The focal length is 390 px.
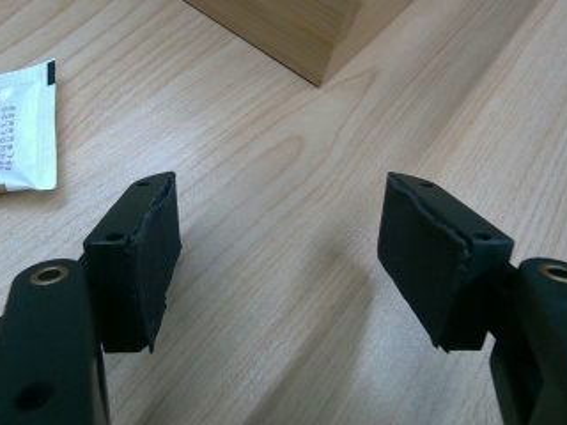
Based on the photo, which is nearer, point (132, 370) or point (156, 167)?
point (132, 370)

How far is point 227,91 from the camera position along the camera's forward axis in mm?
134

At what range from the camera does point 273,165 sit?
124 mm

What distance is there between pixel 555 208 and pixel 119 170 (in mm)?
145

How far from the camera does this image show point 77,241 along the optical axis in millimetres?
100

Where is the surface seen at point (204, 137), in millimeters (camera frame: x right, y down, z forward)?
(-26, -24, 123)

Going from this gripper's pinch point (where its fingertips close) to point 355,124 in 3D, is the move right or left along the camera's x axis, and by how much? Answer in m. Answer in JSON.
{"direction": "right", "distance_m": 0.029}

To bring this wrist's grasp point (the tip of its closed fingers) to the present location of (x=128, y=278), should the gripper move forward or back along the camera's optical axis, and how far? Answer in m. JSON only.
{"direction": "back", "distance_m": 0.045}

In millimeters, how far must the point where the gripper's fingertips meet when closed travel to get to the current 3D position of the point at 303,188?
17

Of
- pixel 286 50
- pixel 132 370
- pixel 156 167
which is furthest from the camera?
pixel 286 50

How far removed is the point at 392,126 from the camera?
5.60 inches

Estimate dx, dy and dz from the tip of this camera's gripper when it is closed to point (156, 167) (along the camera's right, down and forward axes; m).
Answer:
(-0.035, -0.009, 0.007)

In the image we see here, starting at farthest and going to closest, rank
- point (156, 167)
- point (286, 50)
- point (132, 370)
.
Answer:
point (286, 50)
point (156, 167)
point (132, 370)

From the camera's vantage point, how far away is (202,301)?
3.92 inches

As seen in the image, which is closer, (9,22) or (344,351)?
(344,351)

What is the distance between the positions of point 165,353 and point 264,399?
0.087 feet

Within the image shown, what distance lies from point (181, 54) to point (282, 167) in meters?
0.06

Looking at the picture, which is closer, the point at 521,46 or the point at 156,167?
the point at 156,167

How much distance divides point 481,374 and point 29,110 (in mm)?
147

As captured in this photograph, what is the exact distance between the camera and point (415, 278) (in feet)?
0.27

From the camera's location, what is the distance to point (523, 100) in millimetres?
164

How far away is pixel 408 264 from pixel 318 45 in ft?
0.27

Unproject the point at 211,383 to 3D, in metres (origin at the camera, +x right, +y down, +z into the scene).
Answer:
(-0.017, 0.041, 0.091)

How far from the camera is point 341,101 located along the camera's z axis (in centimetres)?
14.3

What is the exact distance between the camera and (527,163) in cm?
14.6

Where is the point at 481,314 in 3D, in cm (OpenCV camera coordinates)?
(3.5, 1.8, 7.1)

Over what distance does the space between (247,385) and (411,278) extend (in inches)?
1.82
